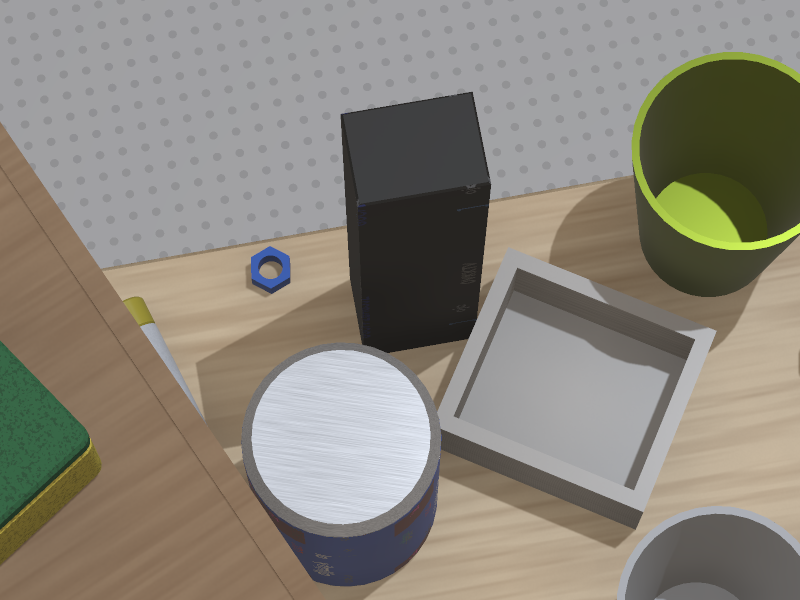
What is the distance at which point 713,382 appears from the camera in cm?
109.8

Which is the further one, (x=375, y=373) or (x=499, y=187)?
(x=499, y=187)

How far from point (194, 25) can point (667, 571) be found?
0.842 metres

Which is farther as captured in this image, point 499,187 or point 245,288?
point 499,187

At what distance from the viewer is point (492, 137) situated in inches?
69.90

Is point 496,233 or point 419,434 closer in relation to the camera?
point 419,434

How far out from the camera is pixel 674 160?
1098 mm

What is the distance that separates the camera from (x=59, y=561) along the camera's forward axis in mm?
647

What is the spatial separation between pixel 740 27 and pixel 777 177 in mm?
727

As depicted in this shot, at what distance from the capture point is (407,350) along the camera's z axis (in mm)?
1102

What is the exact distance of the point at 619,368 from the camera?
109.7 cm

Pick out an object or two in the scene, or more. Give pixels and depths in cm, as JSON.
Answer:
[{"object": "tray", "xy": [572, 387], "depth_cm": 109.4}, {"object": "box", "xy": [415, 220], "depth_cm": 93.6}]

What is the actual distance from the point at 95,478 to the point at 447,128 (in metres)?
0.299

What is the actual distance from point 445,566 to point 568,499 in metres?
0.057

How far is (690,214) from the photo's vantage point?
3.656ft

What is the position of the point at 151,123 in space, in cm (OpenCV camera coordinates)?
(-16.6, -11.8, 177.8)

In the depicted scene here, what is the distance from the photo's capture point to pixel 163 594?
64.4 cm

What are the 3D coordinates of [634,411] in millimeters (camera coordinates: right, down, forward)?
(96, 46, 1091)
